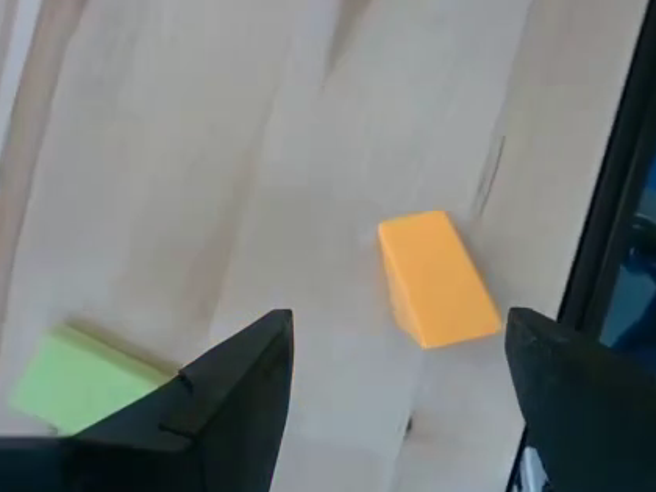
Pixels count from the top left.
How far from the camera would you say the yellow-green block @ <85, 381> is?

19.6 cm

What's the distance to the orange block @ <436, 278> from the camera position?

18.8 cm

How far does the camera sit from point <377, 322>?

21.0 cm

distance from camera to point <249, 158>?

20.0 cm

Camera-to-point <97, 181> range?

19.6 cm

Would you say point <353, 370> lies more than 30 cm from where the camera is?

no

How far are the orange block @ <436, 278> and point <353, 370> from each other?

5.5 cm

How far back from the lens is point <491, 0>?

20.3 cm

